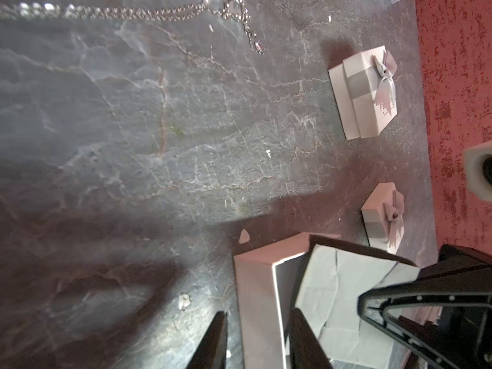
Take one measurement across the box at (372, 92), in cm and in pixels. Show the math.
True size ~ 6.4 cm
Edge pixels: (336, 102), (393, 87)
Size in the image = sqrt((393 - 336)**2 + (102 - 87)**2) = 59 px
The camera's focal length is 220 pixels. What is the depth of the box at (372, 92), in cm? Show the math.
Depth = focal length * true size / size in the image = 220 * 6.4 / 59 = 23.9 cm
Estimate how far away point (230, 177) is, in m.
0.138
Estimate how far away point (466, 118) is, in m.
0.524
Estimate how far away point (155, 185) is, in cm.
10.7
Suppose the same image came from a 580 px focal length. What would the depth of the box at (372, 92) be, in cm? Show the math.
Depth = focal length * true size / size in the image = 580 * 6.4 / 59 = 62.9 cm
